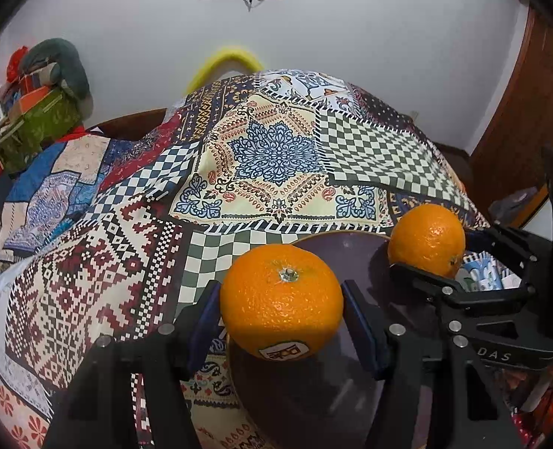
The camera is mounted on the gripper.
measured depth of the spot at (394, 215) (cm): 24.5
measured depth of the spot at (404, 299) (cm): 16.3
measured depth of the spot at (262, 348) (cm): 8.9
measured depth of the spot at (280, 96) (cm): 34.1
measured depth of the spot at (336, 149) (cm): 32.2
